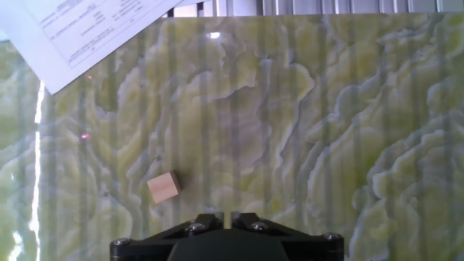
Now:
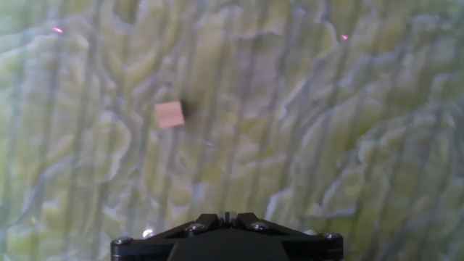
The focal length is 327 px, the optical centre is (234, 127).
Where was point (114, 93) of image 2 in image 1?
[109, 178]
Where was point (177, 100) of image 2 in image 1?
[169, 171]
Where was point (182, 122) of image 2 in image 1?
[177, 192]
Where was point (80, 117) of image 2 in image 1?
[81, 208]
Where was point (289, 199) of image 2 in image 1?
hidden
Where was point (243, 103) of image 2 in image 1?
[235, 160]
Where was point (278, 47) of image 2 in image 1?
[256, 99]
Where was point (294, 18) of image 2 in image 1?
[265, 69]
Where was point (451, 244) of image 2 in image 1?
out of view
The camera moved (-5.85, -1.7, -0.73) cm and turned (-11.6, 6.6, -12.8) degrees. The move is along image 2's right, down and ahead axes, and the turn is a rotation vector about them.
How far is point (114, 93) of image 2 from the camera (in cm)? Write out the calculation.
In image 1: (109, 178)
Lens distortion: small
Without the rotation = (109, 178) rotated by (11.6, -6.6, 12.8) degrees = (63, 78)
Disparity in x = 63 - 114 = -51 px
Pixels from centre = 63 - 234 = -171 px
Depth = (focal length * move right - pixels from centre * move ahead) / disparity = (327 * (-5.85) - (-171) * (-0.73)) / (-51) = (-1912.95 - 124.83) / (-51) = -2037.78 / (-51) = 40.0 cm
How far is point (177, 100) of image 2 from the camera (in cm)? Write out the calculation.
In image 1: (169, 171)
Lens distortion: small
Without the rotation = (169, 171) rotated by (11.6, -6.6, 12.8) degrees = (128, 85)
Disparity in x = 128 - 177 = -49 px
Pixels from centre = 128 - 234 = -106 px
Depth = (focal length * move right - pixels from centre * move ahead) / disparity = (327 * (-5.85) - (-106) * (-0.73)) / (-49) = (-1912.95 - 77.38) / (-49) = -1990.33 / (-49) = 40.6 cm
